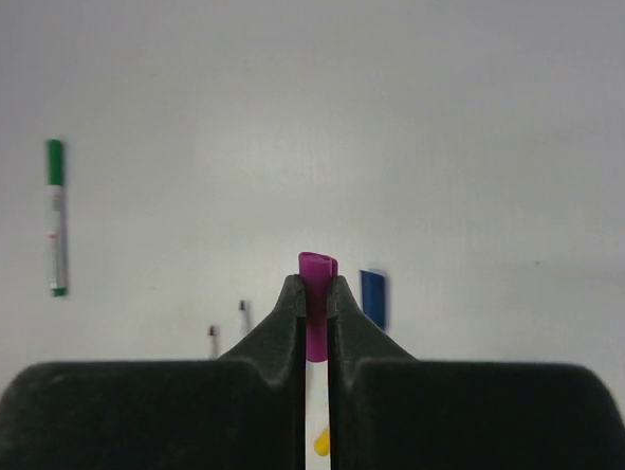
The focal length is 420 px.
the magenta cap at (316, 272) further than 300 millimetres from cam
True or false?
False.
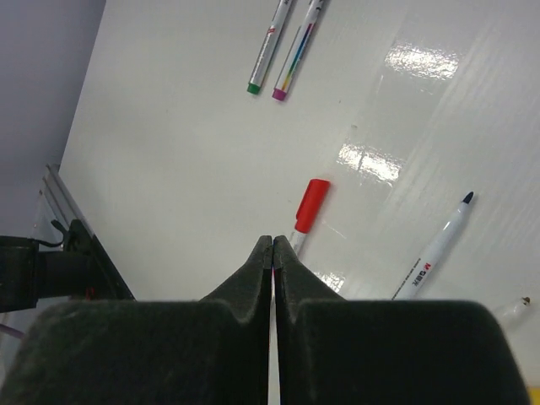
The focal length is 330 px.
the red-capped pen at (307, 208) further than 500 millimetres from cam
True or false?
False.
